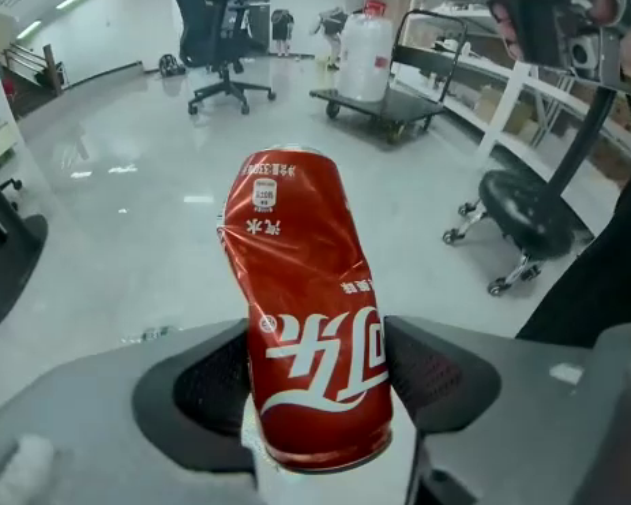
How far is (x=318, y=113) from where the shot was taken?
116.3 centimetres

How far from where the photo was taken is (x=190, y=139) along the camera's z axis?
2.800 ft

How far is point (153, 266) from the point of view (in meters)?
0.462

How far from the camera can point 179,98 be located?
1.346 m

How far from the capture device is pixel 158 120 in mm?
1021

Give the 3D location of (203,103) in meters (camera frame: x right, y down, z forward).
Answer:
(-0.899, -1.144, 1.237)

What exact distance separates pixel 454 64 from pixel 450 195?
1085mm

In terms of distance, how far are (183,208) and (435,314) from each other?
783 mm

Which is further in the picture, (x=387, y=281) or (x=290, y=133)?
(x=290, y=133)

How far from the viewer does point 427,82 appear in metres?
1.762

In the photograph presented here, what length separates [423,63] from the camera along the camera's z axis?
0.985 m

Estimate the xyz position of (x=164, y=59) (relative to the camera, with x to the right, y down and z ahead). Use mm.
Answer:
(-2676, -3186, 2093)

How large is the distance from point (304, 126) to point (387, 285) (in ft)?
3.222

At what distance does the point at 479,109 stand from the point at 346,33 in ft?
3.842

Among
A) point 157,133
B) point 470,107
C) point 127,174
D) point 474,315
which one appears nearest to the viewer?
point 474,315

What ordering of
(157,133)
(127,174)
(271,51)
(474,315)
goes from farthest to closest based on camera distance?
(271,51)
(157,133)
(127,174)
(474,315)

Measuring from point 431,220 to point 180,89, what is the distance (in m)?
2.702

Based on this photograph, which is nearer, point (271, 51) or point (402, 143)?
point (402, 143)

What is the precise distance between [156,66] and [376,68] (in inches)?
219.58

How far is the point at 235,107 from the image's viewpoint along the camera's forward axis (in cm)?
117.0

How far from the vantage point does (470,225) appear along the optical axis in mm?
539

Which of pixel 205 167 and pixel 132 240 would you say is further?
pixel 205 167

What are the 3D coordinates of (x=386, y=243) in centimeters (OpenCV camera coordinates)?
(20.4, -2.2, 57.6)
